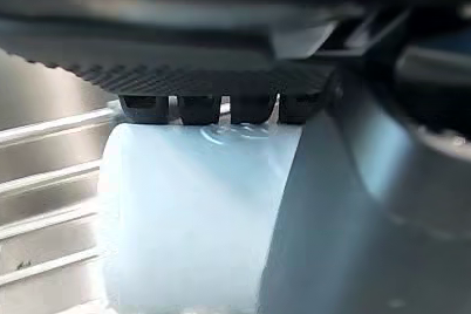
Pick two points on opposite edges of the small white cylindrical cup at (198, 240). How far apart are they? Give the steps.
Physical size ≈ 4.9 cm
Endpoints: (198, 311), (199, 128)
Size in pixels = √((199 - 198)² + (311 - 128)²) = 183 px
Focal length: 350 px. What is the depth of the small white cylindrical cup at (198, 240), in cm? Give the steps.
Distance from the camera = focal length × physical size / size in pixels = 350 × 4.9 / 183 = 9.4 cm
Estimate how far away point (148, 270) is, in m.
0.084
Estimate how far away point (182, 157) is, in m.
0.093
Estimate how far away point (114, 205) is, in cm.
8.5
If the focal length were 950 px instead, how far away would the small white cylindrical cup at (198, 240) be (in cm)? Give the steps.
Distance from the camera = focal length × physical size / size in pixels = 950 × 4.9 / 183 = 25.4 cm
